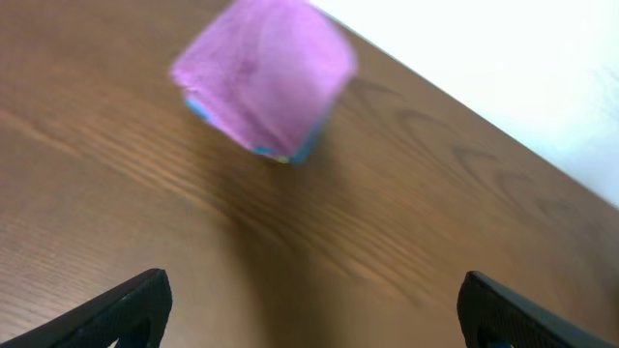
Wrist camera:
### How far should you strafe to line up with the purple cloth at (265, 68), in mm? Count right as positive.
-39

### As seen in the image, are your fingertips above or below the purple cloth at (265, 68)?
below

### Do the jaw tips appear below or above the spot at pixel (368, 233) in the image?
below

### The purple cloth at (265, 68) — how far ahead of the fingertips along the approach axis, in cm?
20.3

